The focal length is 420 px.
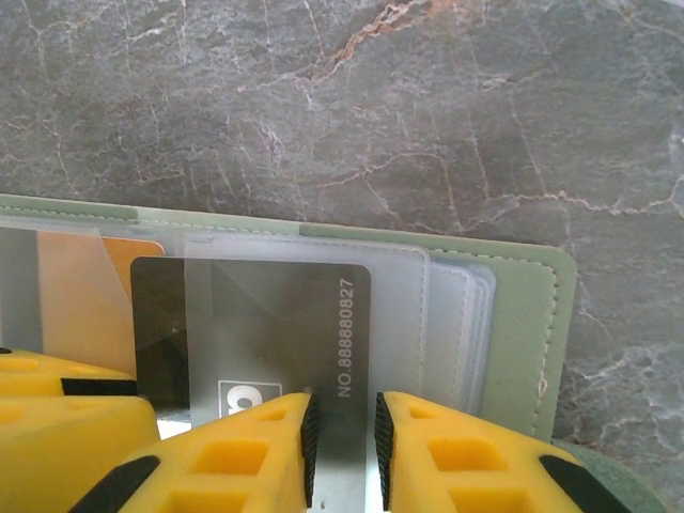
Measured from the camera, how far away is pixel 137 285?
9.3cm

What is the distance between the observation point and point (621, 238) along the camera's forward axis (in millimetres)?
83

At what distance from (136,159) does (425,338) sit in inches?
3.28

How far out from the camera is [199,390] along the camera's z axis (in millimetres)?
96

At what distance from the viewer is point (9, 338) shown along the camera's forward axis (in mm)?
112

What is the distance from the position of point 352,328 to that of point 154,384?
0.049 metres

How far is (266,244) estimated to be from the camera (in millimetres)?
93

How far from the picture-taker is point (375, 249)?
3.52 inches

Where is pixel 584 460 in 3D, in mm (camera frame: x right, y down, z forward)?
(49, 43, 86)

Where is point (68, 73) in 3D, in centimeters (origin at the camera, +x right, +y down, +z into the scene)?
(-7.1, -4.6, 10.6)

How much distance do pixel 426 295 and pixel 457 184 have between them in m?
0.024

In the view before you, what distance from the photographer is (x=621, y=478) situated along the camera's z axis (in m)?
0.086

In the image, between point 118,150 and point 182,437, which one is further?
point 118,150

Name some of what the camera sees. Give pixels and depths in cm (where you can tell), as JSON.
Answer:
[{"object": "grey card", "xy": [257, 320], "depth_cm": 9.2}, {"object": "clear sleeve", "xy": [400, 309]}, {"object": "card holder", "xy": [525, 320], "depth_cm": 8.6}]

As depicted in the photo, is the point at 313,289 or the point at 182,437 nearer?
the point at 182,437

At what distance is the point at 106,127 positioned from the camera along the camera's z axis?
106mm
